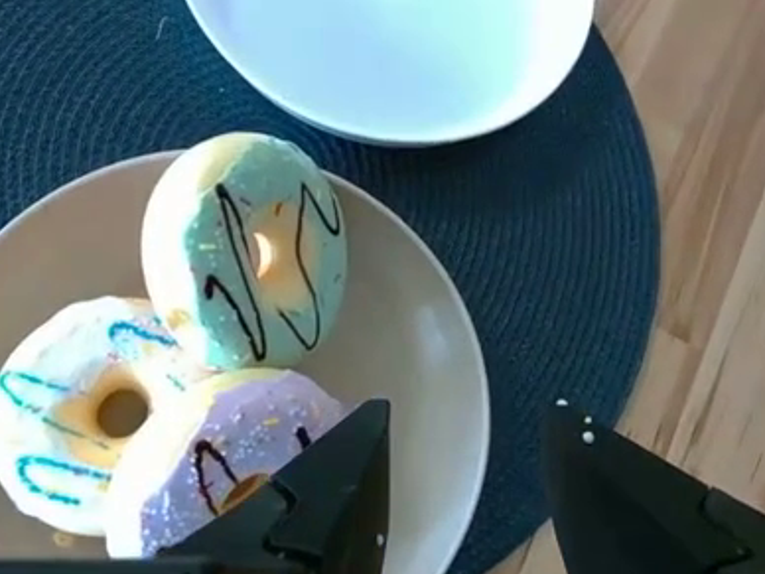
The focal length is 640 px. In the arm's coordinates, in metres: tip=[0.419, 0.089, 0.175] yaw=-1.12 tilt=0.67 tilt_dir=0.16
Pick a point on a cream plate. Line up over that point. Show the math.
Cream plate: at (438, 359)
Where the gripper would land: (361, 484)
Gap right in the picture: about 0.027 m
Gap up in the picture: about 0.049 m
Picture right, in the arm's axes = (cos(yaw), sin(yaw)) = (cos(-1.12), sin(-1.12)) = (0.436, -0.900)
Picture up, in the arm's axes = (-sin(yaw), cos(yaw)) = (0.900, 0.436)
Move = gap right * picture right + gap up * picture up = 0.027 * (0.436, -0.900) + 0.049 * (0.900, 0.436) = (0.056, -0.003) m
Goal = tip + move = (0.419, 0.089) + (0.056, -0.003) = (0.475, 0.086) m
Length of the move = sqrt(0.056^2 + (-0.003)^2) = 0.056 m
Lined up to begin with (within 0.02 m)? 0.056 >= 0.02, so no
